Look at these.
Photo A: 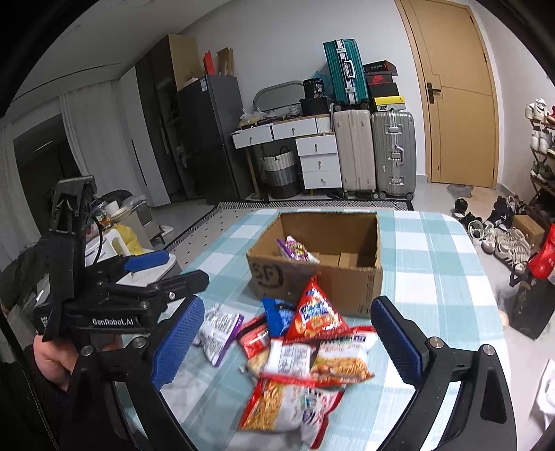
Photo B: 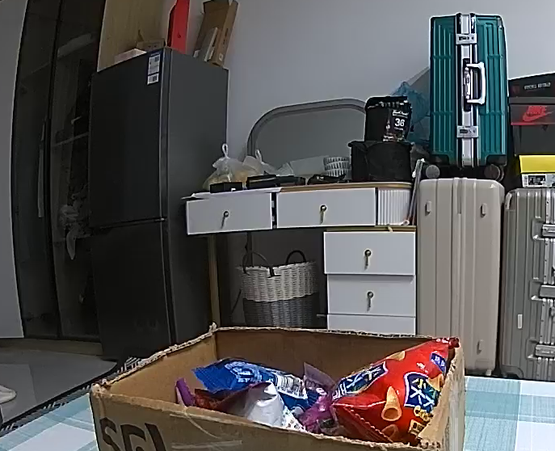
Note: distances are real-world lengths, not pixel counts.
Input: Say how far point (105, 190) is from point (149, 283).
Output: 52.8 centimeters
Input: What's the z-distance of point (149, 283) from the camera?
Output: 221.8 centimeters
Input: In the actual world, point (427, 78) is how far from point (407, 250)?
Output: 91.7 centimeters
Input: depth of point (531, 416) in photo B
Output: 39.0 centimeters
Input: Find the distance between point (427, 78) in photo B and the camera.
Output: 216.4 centimeters
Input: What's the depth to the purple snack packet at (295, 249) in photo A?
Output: 39.2 centimeters
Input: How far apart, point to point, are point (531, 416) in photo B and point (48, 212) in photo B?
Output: 273.0 centimeters
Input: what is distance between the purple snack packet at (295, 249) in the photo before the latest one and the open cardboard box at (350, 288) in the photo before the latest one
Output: 15.1 centimeters
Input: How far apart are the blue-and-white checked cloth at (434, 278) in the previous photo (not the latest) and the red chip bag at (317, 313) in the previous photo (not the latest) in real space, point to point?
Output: 24.4 centimeters
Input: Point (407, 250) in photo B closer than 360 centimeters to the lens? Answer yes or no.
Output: yes
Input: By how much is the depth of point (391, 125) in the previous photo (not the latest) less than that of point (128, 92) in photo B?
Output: 92.7 centimeters
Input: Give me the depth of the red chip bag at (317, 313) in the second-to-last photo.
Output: 24.9 centimeters
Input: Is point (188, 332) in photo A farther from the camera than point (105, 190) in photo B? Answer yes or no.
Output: no
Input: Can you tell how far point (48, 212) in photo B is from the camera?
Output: 262.3 centimeters
